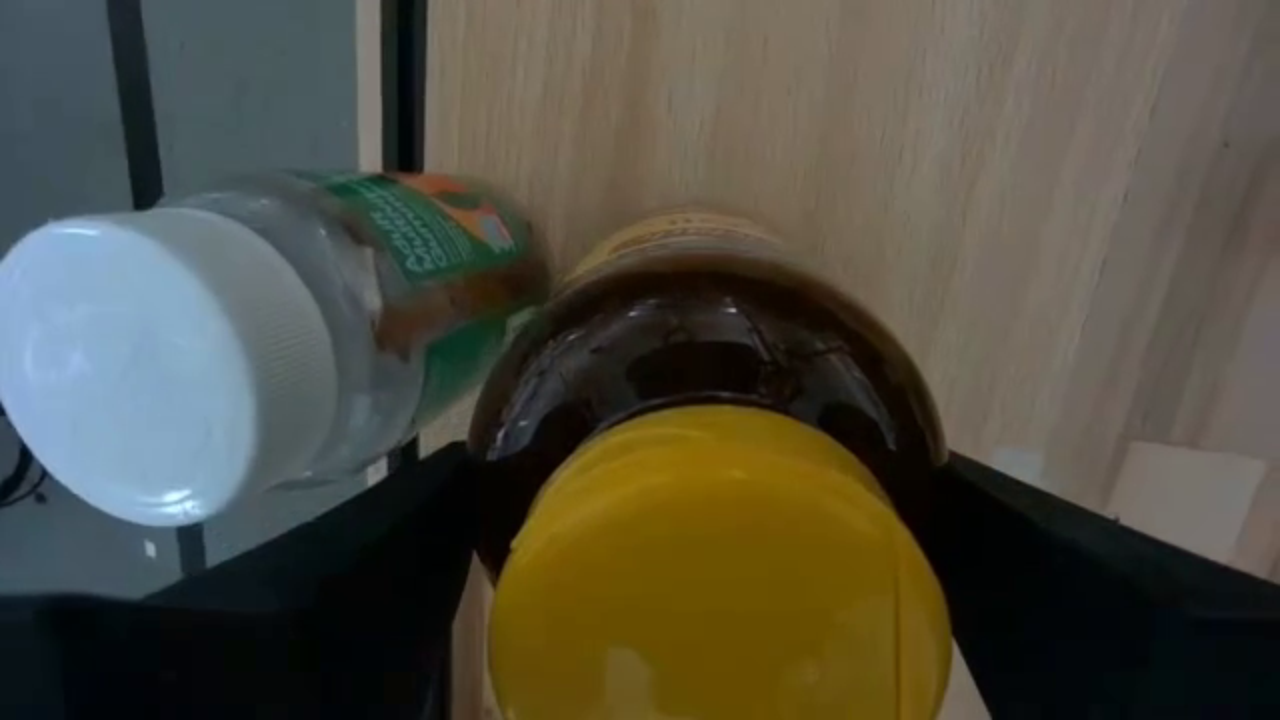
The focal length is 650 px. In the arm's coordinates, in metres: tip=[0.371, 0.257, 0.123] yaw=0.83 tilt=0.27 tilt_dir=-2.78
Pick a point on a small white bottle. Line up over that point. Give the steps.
Small white bottle: pixel (247, 329)
Going straight down, the gripper lands at: (704, 479)
Gap right in the image: about -0.064 m
Gap up in the image: about 0.028 m
Image right, in the arm's axes = (cos(yaw), sin(yaw)) = (cos(0.83), sin(0.83)) = (0.675, 0.738)
Image up, in the arm's axes = (-sin(yaw), cos(yaw)) = (-0.738, 0.675)
Move = gap right * image right + gap up * image up = -0.064 * (0.675, 0.738) + 0.028 * (-0.738, 0.675) = (-0.064, -0.028) m
Target = tip + move = (0.371, 0.257) + (-0.064, -0.028) = (0.307, 0.229) m
Length of the move = sqrt((-0.064)^2 + (-0.028)^2) = 0.070 m
Lined up already (within 0.02 m)? 0.070 >= 0.02, so no
